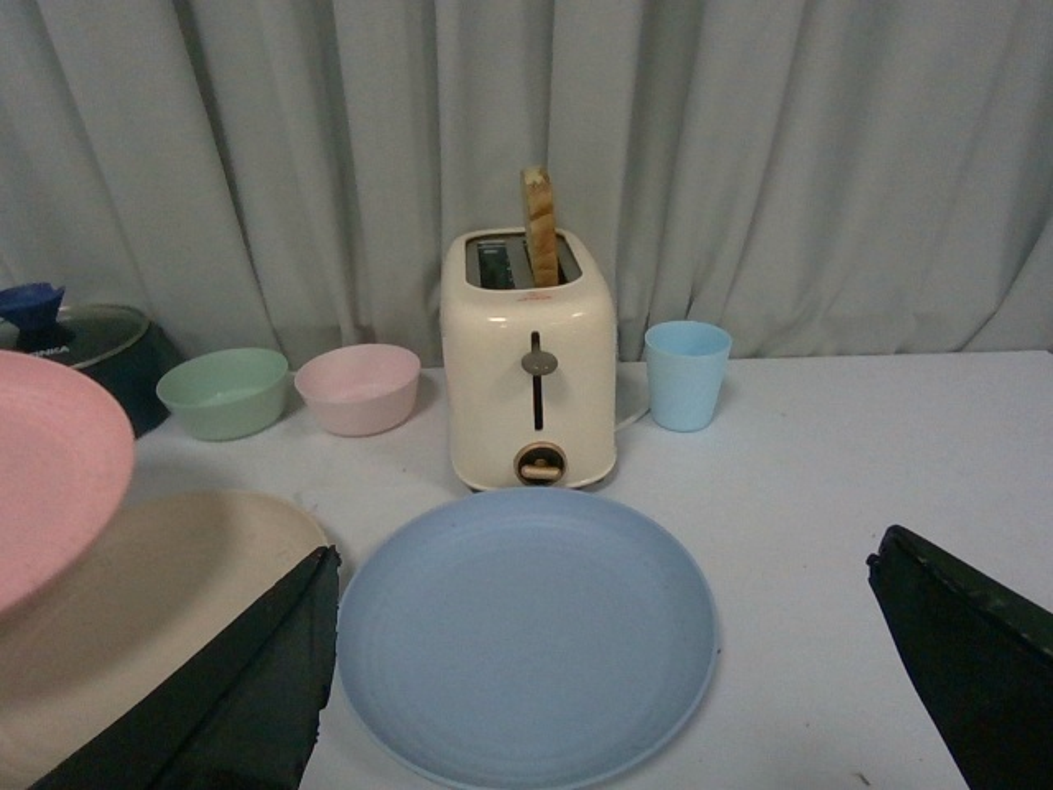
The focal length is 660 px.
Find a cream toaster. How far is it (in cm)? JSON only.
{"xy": [528, 353], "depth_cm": 45.9}
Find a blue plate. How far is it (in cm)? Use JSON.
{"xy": [528, 634], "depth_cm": 40.5}
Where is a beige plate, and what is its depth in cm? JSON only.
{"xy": [181, 563], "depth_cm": 46.3}
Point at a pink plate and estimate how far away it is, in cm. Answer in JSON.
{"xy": [68, 440], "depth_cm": 40.3}
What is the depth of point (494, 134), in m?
0.57
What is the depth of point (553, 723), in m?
0.35
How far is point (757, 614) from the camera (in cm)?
42.0
